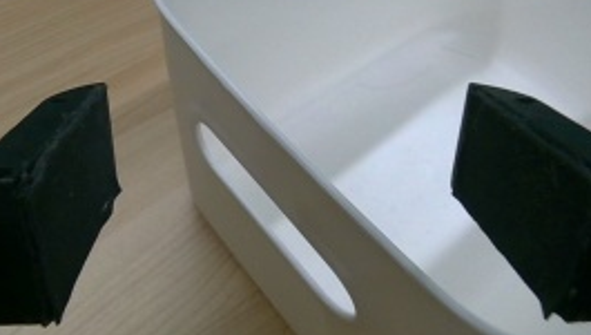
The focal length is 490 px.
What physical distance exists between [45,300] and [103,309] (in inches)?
7.27

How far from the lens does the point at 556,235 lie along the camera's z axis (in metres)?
0.08

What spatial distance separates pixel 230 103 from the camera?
0.15m

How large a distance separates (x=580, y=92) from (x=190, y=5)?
265 millimetres

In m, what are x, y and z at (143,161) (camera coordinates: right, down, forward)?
(-0.092, -0.003, 0.287)

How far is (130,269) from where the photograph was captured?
0.25 m

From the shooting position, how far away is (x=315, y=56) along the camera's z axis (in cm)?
30.2

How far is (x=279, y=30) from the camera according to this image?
0.867 ft

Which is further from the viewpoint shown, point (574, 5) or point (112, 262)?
point (574, 5)

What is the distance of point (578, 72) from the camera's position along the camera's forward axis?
32.7 centimetres

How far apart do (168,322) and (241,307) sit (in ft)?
0.12

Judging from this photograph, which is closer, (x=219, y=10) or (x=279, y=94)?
(x=219, y=10)

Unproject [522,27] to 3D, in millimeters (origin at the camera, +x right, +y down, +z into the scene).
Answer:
(156, -97, 341)

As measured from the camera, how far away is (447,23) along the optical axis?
357 millimetres

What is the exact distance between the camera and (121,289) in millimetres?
246

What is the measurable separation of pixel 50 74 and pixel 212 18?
0.16 meters

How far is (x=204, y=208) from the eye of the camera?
10.13 inches

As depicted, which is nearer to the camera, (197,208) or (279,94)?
(197,208)

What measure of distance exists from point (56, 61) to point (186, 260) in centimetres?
17.6

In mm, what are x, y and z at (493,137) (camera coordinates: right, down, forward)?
(37, -6, 94)

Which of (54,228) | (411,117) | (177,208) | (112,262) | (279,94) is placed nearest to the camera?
(54,228)

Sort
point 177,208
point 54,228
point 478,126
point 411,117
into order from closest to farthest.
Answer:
point 54,228 < point 478,126 < point 177,208 < point 411,117
